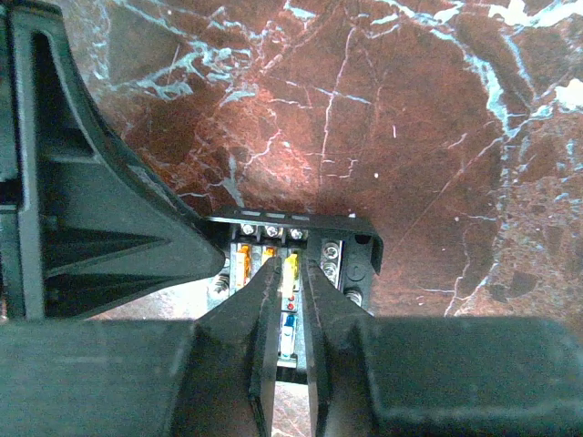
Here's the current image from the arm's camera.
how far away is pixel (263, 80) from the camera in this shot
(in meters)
~0.181 meters

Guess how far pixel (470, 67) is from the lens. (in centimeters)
~17.1 centimeters

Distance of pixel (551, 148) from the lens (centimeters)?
~17.5 centimeters

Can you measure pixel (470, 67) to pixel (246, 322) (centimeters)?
~16.4 centimeters

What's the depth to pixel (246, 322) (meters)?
~0.080 meters

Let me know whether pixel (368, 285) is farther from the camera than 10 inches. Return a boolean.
False

